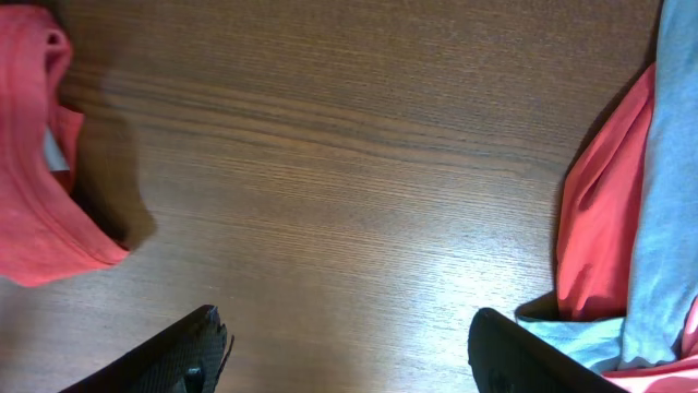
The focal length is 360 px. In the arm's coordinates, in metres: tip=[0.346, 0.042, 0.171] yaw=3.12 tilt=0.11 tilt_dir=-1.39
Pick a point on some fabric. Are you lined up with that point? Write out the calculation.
Fabric: at (55, 245)
Going straight down, the gripper lands at: (352, 167)
Error right in the image ≈ -0.227 m
Error up in the image ≈ -0.057 m
Image right, in the arm's axes = (cos(yaw), sin(yaw)) = (cos(3.12), sin(3.12)) = (-1.000, 0.022)
Image up, in the arm's axes = (-sin(yaw), cos(yaw)) = (-0.022, -1.000)
Move = error right * image right + error up * image up = -0.227 * (-1.000, 0.022) + (-0.057) * (-0.022, -1.000) = (0.228, 0.052) m
Goal = tip + move = (0.346, 0.042) + (0.228, 0.052) = (0.574, 0.094) m
Length of the move = sqrt(0.228^2 + 0.052^2) = 0.234 m
Lined up (within 0.02 m)? 0.234 >= 0.02, so no
